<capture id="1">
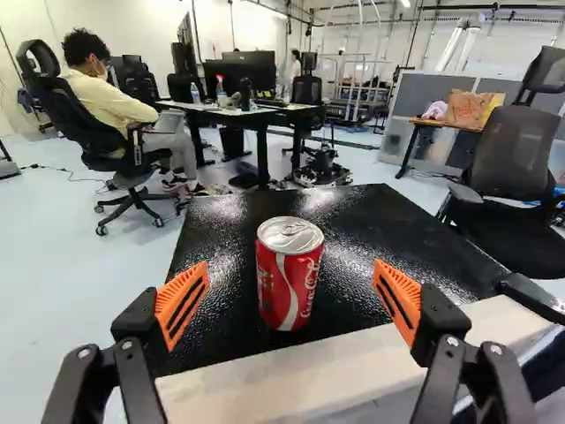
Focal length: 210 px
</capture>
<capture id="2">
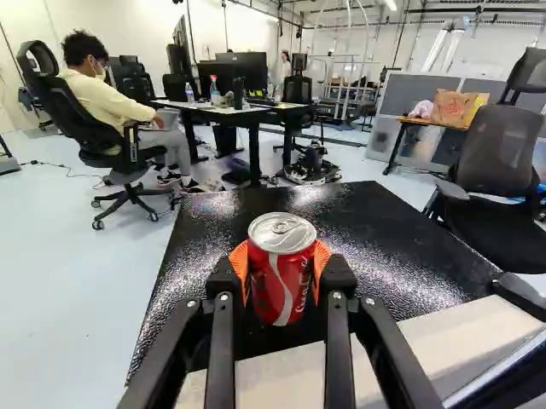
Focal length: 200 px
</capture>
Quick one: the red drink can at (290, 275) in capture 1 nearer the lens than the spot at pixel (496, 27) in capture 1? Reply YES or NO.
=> YES.
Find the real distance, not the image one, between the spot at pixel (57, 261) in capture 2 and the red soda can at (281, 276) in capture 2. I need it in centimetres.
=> 181.5 cm.
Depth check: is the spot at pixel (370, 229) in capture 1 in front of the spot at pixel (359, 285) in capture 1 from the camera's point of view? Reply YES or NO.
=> NO.
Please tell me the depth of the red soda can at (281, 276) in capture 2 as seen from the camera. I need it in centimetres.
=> 16.3 cm.
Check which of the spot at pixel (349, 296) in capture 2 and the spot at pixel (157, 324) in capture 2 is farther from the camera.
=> The spot at pixel (157, 324) in capture 2.
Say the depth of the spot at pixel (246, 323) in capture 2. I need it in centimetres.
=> 20.7 cm.
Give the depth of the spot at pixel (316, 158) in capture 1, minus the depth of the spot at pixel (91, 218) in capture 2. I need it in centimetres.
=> 75.1 cm.
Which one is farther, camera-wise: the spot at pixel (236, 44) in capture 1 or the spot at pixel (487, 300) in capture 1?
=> The spot at pixel (236, 44) in capture 1.
